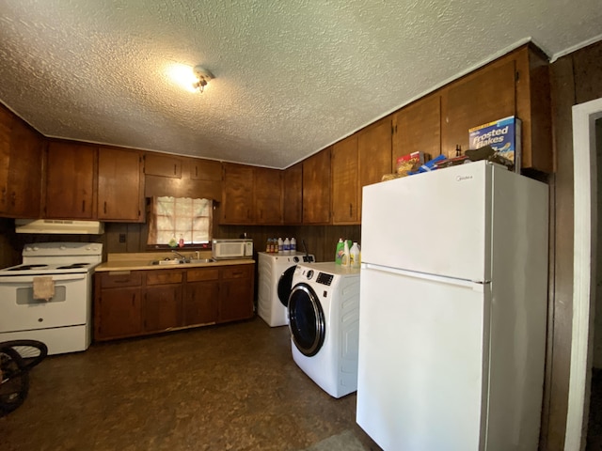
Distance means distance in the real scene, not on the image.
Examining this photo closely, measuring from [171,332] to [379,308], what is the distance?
2.85m

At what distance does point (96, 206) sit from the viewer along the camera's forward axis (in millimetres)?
2969

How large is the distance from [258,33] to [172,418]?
248 centimetres

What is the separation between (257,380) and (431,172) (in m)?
2.18

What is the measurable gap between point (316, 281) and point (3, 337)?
302cm

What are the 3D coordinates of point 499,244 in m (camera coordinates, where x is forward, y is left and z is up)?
(1.08, -0.86, -0.08)

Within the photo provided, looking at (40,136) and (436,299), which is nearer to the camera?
(436,299)

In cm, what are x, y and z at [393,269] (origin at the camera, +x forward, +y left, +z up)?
(140, -52, -24)

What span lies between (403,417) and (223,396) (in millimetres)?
1395

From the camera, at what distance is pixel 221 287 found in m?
3.38

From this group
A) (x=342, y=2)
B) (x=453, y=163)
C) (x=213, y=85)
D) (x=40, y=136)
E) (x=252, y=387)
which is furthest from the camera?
(x=40, y=136)

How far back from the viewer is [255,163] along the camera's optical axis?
383 cm

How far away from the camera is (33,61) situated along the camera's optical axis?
150 cm

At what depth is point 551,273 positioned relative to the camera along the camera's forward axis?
4.56 ft

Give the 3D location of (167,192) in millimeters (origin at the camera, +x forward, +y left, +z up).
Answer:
(3346, 1778, 446)

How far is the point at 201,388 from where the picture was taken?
2.10 metres

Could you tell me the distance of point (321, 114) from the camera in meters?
2.15

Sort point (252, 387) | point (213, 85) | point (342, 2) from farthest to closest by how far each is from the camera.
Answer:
point (252, 387)
point (213, 85)
point (342, 2)

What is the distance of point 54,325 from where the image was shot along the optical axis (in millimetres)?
2521

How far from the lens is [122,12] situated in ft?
3.77

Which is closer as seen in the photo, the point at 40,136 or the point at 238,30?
the point at 238,30

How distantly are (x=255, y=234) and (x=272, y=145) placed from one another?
1.68m
